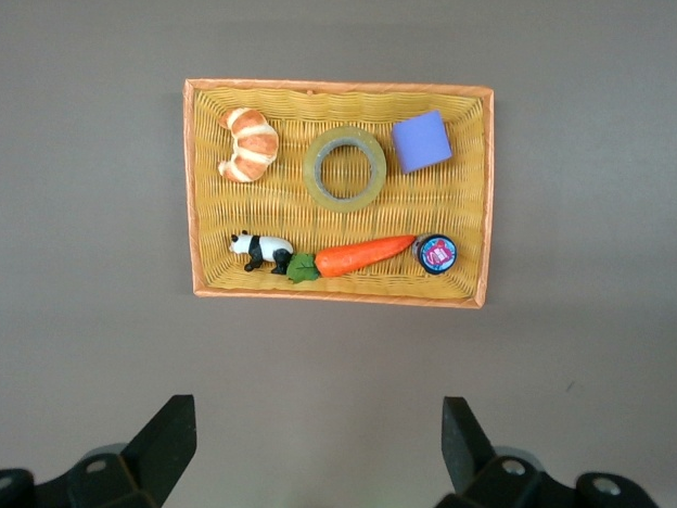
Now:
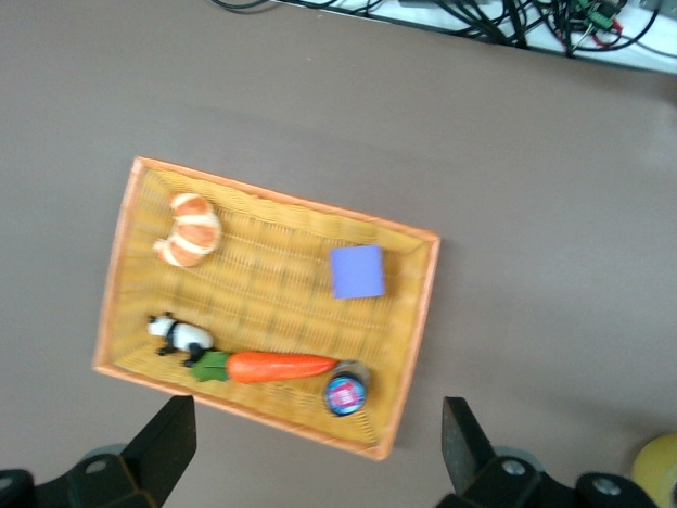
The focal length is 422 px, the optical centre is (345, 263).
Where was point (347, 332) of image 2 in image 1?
[417, 209]
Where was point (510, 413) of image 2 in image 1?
[578, 247]
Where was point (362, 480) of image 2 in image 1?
[457, 340]
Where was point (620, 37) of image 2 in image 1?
out of view
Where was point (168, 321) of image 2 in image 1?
[247, 238]
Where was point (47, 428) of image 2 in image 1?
[155, 367]
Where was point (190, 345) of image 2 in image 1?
[276, 253]
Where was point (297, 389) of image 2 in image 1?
[382, 273]
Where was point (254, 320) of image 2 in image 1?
[326, 219]
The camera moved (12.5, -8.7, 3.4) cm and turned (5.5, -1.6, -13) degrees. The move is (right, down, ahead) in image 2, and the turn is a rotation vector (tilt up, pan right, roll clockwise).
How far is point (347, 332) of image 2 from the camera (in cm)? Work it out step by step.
Match in image 1: (417, 209)
Lens distortion: small
Without the rotation = (417, 209) rotated by (-5.5, 1.6, 13) degrees = (434, 268)
Shift in x = 434 - 347 = 87 px
Pixels from centre = 434 - 345 = 89 px
Depth = (focal length * move right - pixels from centre * move ahead) / shift = (422 * 12.5 - 89 * 3.4) / 87 = (5275 - 302.6) / 87 = 4972.4 / 87 = 57.2 cm
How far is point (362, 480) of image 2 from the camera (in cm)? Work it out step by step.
Match in image 1: (457, 340)
Lens distortion: small
Without the rotation = (457, 340) rotated by (-5.5, 1.6, 13) degrees = (447, 409)
Shift in x = 447 - 362 = 85 px
Pixels from centre = 447 - 345 = 102 px
Depth = (focal length * move right - pixels from centre * move ahead) / shift = (422 * 12.5 - 102 * 3.4) / 85 = (5275 - 346.8) / 85 = 4928.2 / 85 = 58.0 cm
